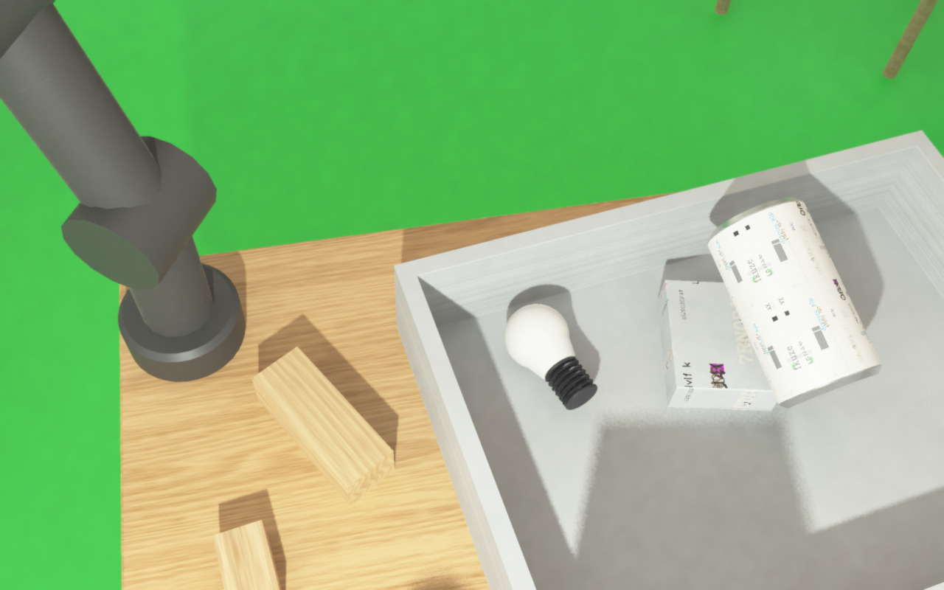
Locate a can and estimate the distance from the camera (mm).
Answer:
(792, 302), 594 mm

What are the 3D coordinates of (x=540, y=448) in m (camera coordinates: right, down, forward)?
(0.045, 0.100, 0.639)

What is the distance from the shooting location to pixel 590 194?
1.85m

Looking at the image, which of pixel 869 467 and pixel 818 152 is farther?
pixel 818 152

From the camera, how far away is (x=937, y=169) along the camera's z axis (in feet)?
2.27

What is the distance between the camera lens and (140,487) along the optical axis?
61.6 centimetres

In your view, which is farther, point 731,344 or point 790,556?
point 731,344

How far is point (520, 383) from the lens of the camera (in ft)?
2.18

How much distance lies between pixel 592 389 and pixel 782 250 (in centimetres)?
14.7

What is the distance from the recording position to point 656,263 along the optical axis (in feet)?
2.35

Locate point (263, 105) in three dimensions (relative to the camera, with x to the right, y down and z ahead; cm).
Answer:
(-41.3, -37.7, 194.0)

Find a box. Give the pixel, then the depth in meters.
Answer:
(709, 350), 0.652 meters

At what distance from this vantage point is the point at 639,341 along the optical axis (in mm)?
687

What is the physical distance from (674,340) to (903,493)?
0.17 m

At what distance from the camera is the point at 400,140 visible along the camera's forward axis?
1.91 m

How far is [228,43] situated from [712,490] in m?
1.68

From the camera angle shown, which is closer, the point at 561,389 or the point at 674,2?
the point at 561,389

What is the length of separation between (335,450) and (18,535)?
3.486ft

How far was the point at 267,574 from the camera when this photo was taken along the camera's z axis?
22.19 inches
